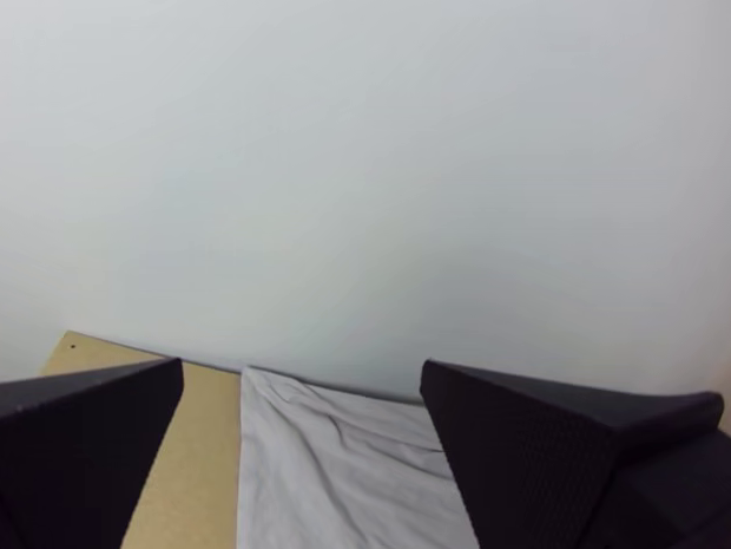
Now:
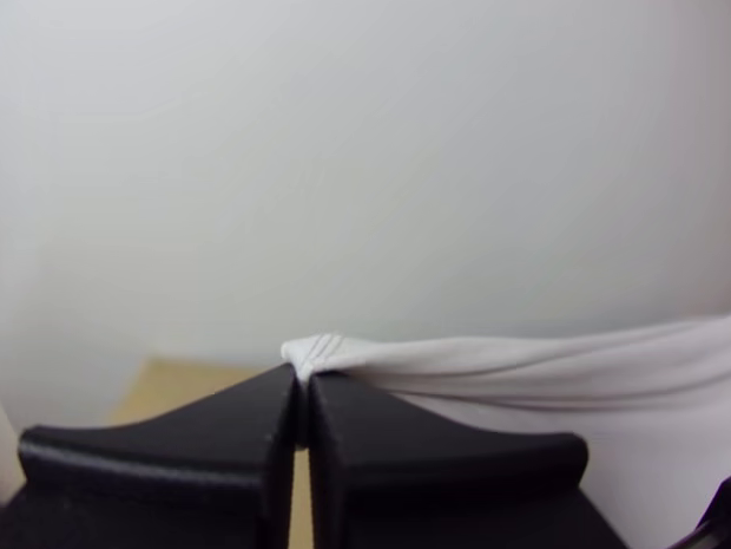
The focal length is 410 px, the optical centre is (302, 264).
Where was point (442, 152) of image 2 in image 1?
[423, 157]
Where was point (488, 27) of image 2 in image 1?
[521, 12]
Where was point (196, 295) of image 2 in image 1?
[108, 276]
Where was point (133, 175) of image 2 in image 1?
[42, 135]
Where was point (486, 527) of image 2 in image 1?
on the gripper
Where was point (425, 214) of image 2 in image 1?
[385, 225]
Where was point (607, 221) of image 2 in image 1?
[596, 264]
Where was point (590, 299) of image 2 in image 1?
[552, 337]
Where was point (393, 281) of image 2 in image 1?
[333, 291]
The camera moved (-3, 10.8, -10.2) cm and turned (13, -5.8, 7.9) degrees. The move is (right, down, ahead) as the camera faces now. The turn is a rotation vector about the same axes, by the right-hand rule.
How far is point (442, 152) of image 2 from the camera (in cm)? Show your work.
In image 1: (423, 157)
Lens distortion: too large to triangulate
Depth by eye ~ 50.2 cm
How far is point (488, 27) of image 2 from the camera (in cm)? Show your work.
In image 1: (521, 12)
Lens distortion: too large to triangulate
Depth by eye ~ 43.5 cm
